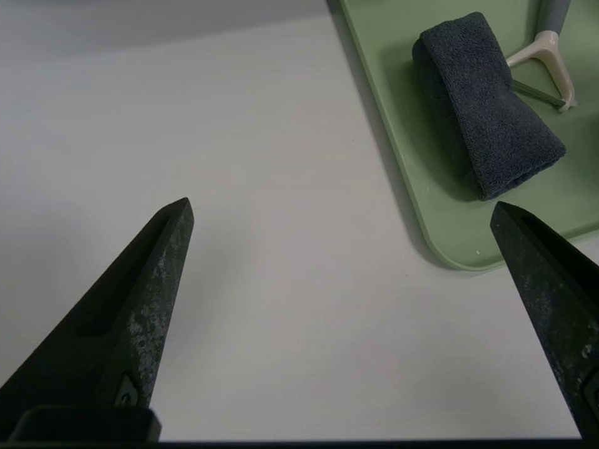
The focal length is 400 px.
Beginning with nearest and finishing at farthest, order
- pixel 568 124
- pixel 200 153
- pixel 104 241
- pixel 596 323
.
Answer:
pixel 596 323, pixel 104 241, pixel 200 153, pixel 568 124

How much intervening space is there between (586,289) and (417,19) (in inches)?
11.91

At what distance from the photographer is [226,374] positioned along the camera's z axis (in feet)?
0.808

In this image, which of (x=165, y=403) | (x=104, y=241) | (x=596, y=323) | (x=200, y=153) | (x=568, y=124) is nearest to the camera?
(x=596, y=323)

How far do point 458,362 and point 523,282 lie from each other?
0.177m

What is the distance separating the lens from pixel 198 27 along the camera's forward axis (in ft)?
1.003

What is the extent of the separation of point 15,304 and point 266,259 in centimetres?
15.3

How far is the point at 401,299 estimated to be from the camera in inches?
10.60

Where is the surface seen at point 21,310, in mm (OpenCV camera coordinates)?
(-166, 52, 243)

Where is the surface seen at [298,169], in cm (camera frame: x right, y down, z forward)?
(0.0, -3.8, 28.5)

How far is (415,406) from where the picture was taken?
0.253 m

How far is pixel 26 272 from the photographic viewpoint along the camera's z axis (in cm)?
24.9

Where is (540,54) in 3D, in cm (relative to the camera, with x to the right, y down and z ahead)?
(19.7, -13.9, 32.1)

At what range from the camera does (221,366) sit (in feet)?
0.811

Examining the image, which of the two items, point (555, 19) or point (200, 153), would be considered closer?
point (200, 153)

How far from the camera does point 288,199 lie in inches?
10.97

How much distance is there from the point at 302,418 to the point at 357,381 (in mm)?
41

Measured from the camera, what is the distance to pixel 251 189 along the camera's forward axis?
278 mm

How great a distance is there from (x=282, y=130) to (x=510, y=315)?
20.7cm

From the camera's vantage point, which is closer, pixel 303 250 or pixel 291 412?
pixel 291 412

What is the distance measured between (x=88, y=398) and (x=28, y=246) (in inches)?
9.25

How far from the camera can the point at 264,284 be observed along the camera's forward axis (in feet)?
0.861

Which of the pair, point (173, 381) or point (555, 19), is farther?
point (555, 19)
